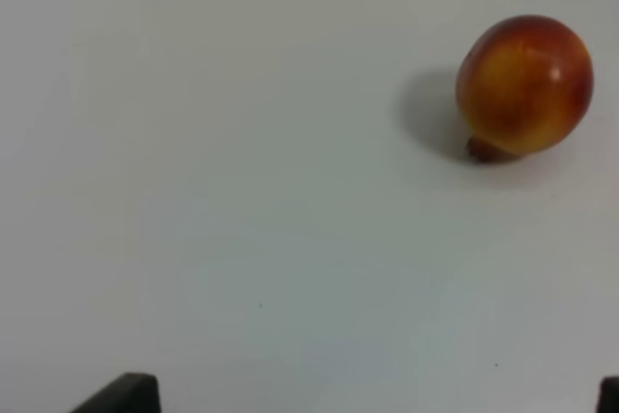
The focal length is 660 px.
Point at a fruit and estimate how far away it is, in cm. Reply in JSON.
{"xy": [525, 81], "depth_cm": 35.9}
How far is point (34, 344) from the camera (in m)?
0.35
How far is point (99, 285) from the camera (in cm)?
36.8
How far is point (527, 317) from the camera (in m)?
0.37
